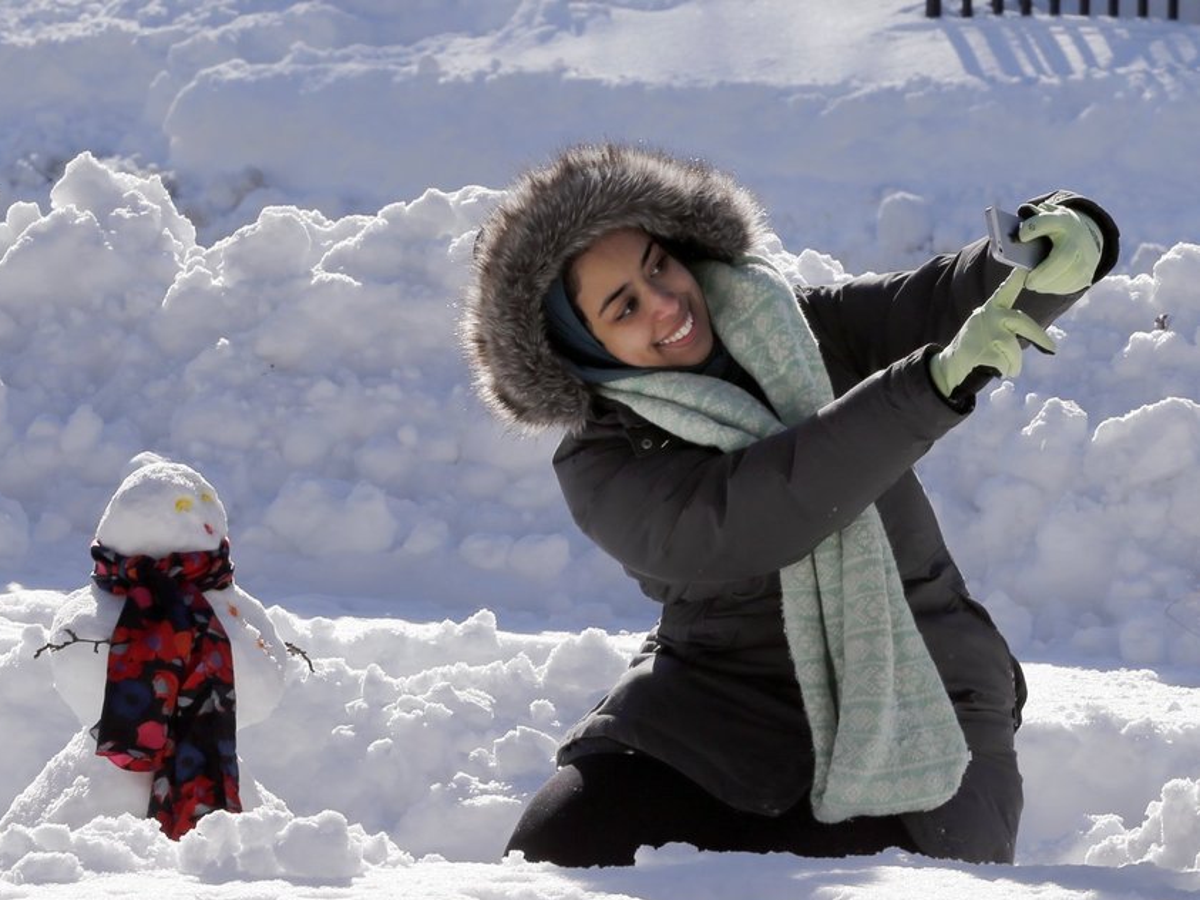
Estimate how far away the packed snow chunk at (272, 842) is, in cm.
548.4
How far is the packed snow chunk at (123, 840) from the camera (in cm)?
561.7
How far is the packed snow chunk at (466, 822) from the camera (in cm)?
885.9
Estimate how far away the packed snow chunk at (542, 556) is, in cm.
1185.2
